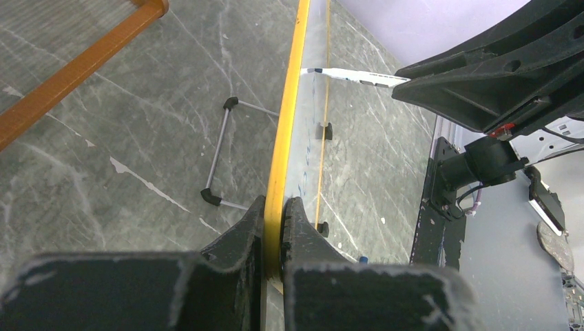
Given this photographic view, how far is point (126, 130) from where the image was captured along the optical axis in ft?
1.071

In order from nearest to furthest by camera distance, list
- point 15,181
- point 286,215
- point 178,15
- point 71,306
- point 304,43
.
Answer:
point 71,306
point 286,215
point 304,43
point 15,181
point 178,15

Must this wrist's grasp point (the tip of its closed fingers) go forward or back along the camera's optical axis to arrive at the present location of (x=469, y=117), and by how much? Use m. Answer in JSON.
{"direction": "forward", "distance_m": 0.087}

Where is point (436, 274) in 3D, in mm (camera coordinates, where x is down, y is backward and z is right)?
(12, -32, 16)

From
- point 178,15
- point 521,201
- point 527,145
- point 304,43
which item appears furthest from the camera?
point 521,201

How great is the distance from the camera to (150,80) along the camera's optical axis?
0.363 m

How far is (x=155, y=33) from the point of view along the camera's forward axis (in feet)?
1.281

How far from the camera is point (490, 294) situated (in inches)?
22.10

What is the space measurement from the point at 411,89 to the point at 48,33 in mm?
380

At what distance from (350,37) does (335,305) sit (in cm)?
69.0

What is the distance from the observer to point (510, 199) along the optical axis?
75.1cm

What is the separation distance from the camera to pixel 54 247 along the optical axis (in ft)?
0.851

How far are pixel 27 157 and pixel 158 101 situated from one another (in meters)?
0.141

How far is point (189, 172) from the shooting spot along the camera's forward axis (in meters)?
0.347

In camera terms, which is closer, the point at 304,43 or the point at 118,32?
the point at 304,43

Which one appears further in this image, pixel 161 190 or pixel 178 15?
pixel 178 15

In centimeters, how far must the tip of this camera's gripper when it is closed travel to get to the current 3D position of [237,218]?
22.2

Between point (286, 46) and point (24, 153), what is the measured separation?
15.64 inches

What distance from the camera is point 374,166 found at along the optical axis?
52.4 centimetres

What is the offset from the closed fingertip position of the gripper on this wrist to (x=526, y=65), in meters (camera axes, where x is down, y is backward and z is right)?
(-0.081, -0.035, 0.154)

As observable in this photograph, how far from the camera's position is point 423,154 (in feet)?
2.044

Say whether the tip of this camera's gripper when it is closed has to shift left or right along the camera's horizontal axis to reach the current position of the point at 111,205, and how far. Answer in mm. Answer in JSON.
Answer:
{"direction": "left", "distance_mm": 173}

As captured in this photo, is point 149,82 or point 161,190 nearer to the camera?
point 161,190

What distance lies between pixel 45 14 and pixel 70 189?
20.6cm

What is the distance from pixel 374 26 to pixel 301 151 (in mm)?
707

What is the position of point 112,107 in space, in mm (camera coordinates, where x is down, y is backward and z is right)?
(-66, -327, -198)

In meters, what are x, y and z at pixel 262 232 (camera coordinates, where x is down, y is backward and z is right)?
(0.021, -0.095, -0.009)
